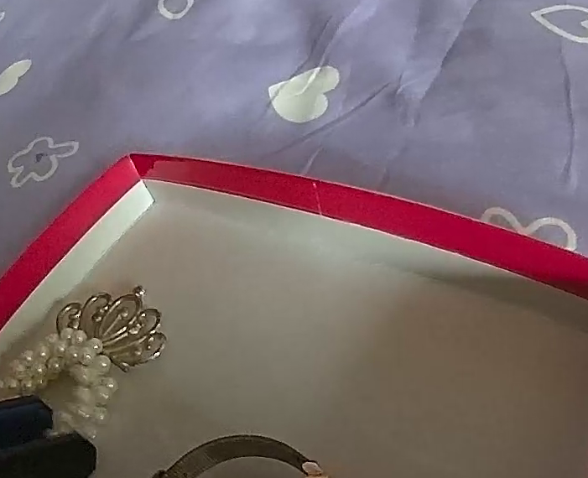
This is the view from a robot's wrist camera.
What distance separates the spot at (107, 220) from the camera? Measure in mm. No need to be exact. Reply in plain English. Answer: About 215 millimeters.
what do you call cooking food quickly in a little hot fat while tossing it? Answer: sautéing
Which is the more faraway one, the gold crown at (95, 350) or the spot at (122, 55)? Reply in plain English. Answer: I think the spot at (122, 55).
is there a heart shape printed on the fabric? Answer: Yes, there's a pale heart printed on it.
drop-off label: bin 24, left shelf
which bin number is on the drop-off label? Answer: The label says bin 24.
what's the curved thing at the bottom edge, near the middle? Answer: a dark curved band
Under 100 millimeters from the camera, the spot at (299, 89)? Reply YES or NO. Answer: NO.
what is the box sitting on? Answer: It's on a purple patterned cloth, possibly bedding.
